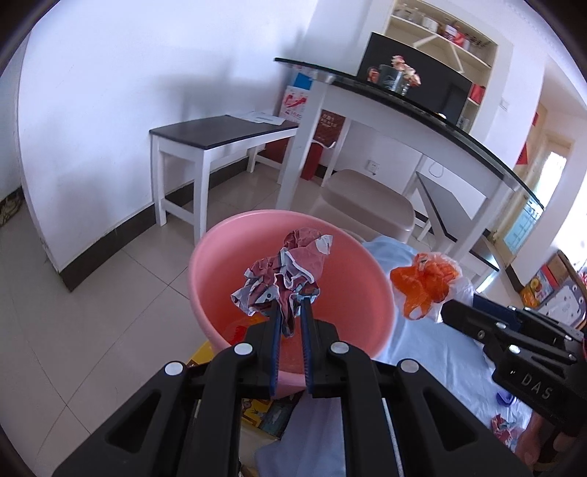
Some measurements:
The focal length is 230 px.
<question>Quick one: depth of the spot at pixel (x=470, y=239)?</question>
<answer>About 55.4cm</answer>
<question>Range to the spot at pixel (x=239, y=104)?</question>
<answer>About 110.3cm</answer>
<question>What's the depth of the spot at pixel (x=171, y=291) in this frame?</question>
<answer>About 72.8cm</answer>
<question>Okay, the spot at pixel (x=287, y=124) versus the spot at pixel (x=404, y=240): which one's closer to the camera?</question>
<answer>The spot at pixel (x=404, y=240)</answer>
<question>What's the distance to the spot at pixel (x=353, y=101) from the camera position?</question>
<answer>About 48.6cm</answer>
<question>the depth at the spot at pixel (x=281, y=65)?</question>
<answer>About 120.5cm</answer>
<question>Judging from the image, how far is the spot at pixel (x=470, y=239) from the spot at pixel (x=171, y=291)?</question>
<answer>About 103.2cm</answer>
